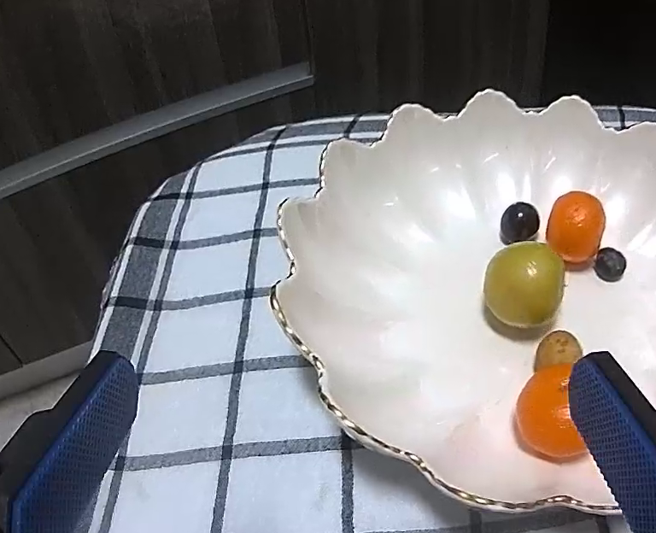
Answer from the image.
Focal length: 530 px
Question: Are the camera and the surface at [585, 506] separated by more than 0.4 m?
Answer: No.

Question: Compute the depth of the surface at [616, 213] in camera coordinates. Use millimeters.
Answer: 321 mm.

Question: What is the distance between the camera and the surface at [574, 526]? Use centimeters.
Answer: 21 cm.

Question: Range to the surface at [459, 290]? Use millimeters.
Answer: 313 mm.

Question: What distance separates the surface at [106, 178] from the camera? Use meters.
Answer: 0.65 m.

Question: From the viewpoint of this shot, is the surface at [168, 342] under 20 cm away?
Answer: No.

